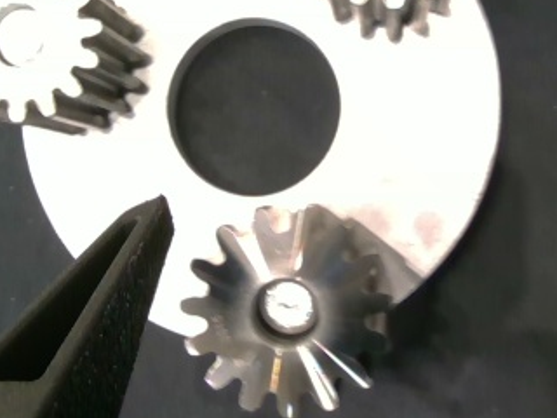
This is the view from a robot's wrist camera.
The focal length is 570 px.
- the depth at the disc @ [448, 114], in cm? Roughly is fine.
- About 16 centimeters
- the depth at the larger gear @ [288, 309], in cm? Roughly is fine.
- About 14 centimeters
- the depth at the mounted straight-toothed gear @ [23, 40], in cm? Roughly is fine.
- About 15 centimeters
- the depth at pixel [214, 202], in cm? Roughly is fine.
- About 17 centimeters
